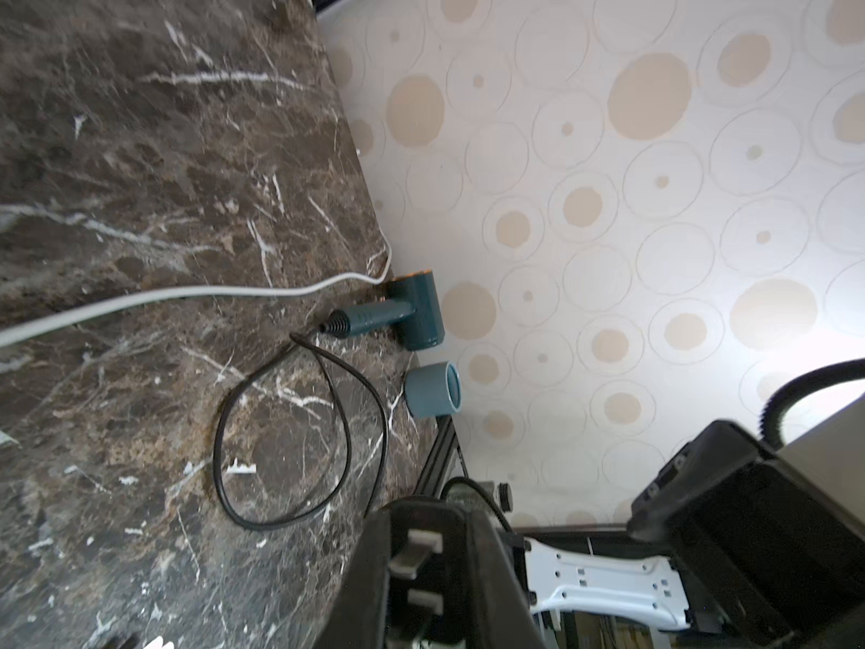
The depth at the grey-blue cup at pixel column 434, row 390 is 552 mm.
To fit around the grey-blue cup at pixel column 434, row 390, the fingers should spread 90 mm.
The depth of the black plug at pixel column 423, row 547 is 87 mm.
